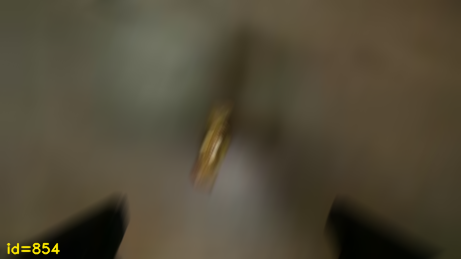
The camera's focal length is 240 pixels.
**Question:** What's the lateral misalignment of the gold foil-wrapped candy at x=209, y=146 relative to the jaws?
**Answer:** left: 0.016 m

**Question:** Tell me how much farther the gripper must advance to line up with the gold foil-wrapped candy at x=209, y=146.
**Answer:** 0.071 m

